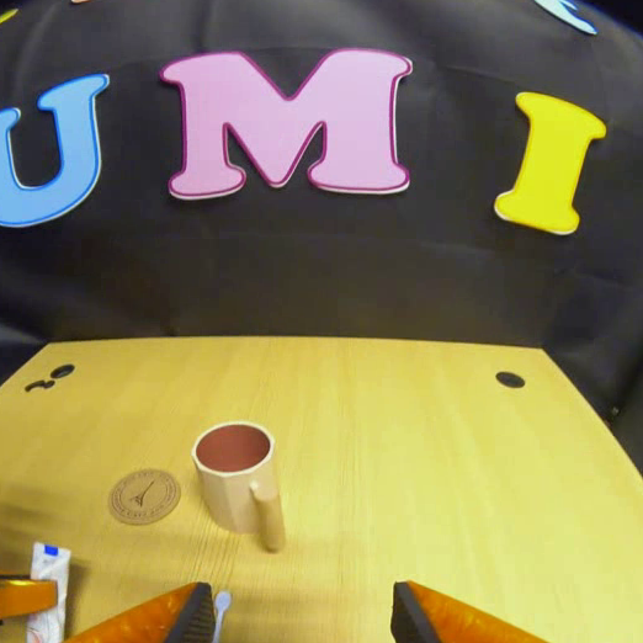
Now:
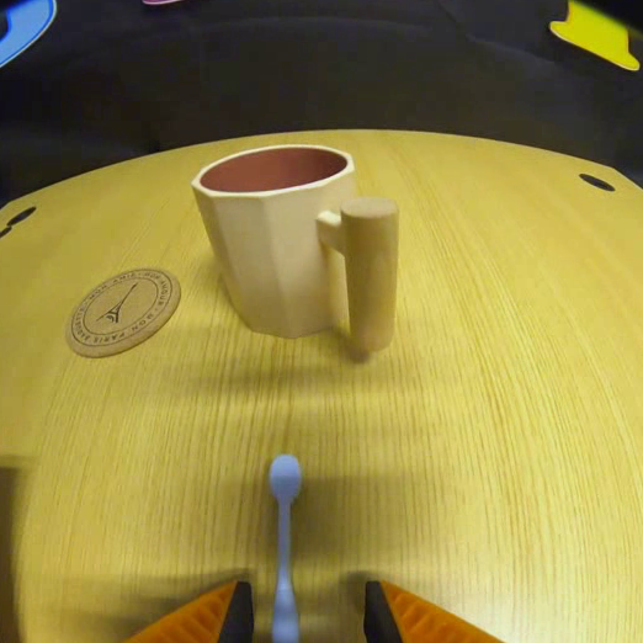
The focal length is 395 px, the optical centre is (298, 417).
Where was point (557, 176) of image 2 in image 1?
[472, 383]
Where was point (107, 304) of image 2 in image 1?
[135, 491]
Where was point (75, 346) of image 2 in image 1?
[114, 514]
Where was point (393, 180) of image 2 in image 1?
[331, 400]
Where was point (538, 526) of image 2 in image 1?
[349, 640]
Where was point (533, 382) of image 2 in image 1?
[368, 565]
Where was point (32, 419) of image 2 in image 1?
[86, 552]
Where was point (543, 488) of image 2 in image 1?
[356, 621]
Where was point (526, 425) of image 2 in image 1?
[355, 589]
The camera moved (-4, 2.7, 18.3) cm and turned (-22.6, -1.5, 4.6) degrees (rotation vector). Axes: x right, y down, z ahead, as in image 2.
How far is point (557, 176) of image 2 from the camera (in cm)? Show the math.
Match in image 1: (472, 383)
Lens distortion: too large to triangulate
Estimated depth ≈ 31.3 cm
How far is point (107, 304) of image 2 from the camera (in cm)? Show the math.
Match in image 1: (135, 491)
Lens distortion: too large to triangulate
Estimated depth ≈ 23.9 cm
